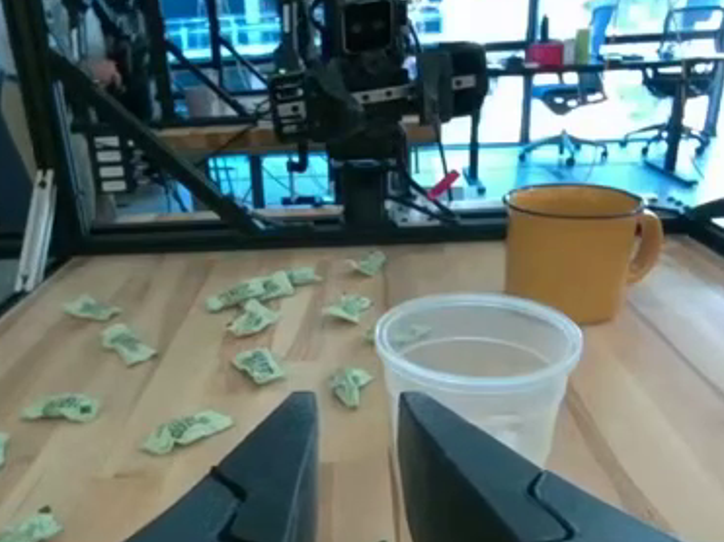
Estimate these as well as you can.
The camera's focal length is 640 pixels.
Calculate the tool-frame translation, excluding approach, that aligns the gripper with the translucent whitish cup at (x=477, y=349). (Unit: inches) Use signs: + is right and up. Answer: (+3.5, -3.9)
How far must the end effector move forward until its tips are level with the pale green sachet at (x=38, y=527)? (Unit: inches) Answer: 6.9
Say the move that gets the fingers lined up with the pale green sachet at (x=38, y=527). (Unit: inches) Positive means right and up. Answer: (-6.0, -6.4)
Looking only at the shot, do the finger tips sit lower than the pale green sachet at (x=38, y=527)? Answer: no
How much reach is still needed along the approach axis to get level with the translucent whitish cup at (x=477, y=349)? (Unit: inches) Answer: 10.1
